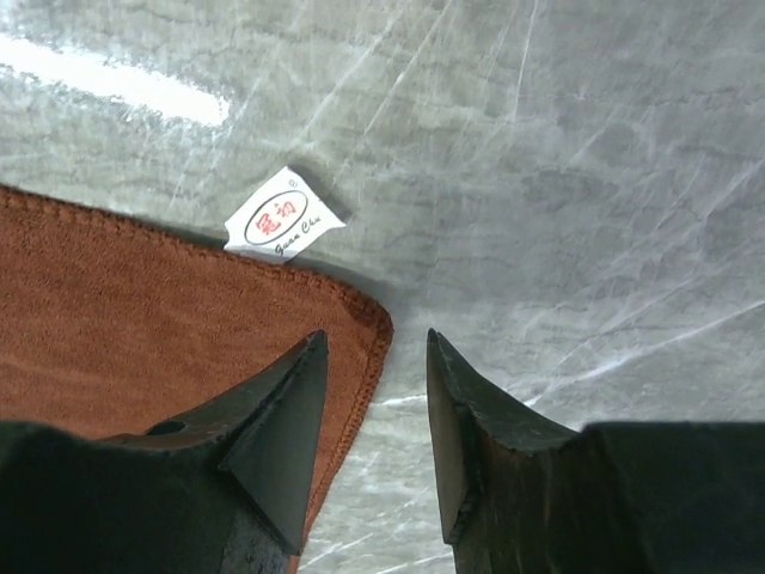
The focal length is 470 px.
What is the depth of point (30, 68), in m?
0.120
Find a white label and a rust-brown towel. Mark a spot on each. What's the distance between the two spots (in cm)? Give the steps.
White label: pixel (282, 218), depth ~ 14.6 cm
Rust-brown towel: pixel (132, 323), depth ~ 17.2 cm
Difference across the image ~ 7.1 cm
Depth difference = 17.2 - 14.6 = 2.6 cm
Distance = sqrt(difference across the image**2 + depth difference**2) = sqrt(7.1**2 + 2.6**2) = 7.6 cm
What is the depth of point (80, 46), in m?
0.117
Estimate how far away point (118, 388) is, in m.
0.194
